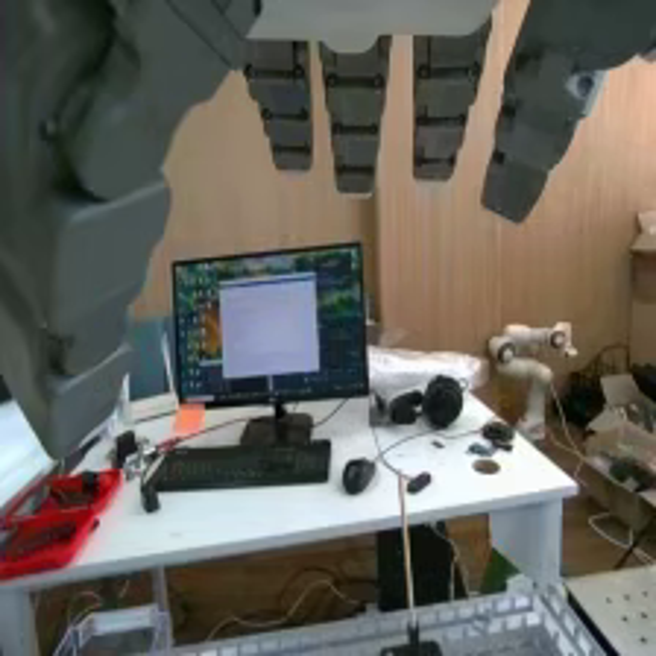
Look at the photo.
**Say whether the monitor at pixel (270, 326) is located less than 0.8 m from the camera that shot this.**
No

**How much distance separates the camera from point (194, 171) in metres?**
2.73

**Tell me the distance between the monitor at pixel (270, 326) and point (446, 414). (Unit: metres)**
0.51

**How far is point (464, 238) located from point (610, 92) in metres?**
1.34

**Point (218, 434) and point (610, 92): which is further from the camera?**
point (610, 92)

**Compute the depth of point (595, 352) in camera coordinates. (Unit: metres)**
3.01

